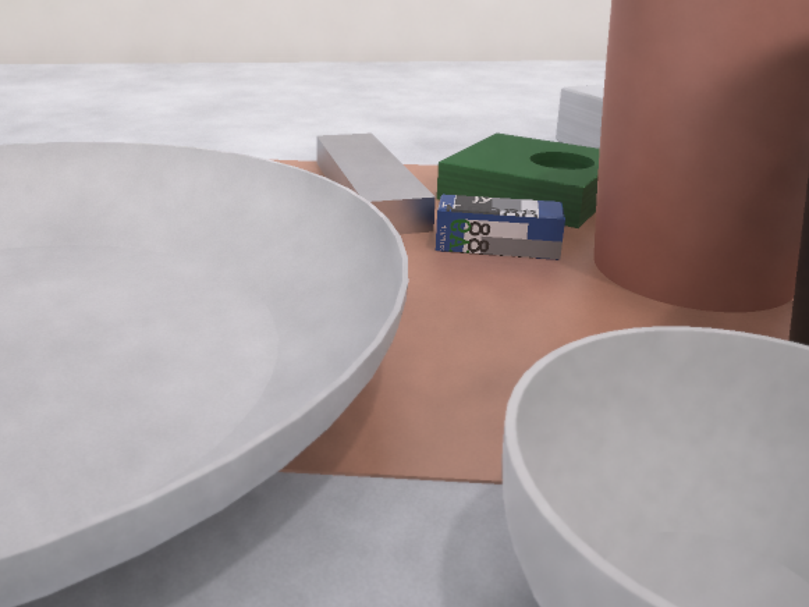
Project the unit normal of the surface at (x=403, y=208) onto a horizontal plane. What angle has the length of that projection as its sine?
Roughly 90°.
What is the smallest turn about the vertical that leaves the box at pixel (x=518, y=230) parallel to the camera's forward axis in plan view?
Roughly 84°.
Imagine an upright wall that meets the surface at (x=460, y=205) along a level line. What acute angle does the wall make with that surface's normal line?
Roughly 2°.
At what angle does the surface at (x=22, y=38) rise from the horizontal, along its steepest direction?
Roughly 90°.
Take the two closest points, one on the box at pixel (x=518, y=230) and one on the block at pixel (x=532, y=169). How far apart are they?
Roughly 2 cm.
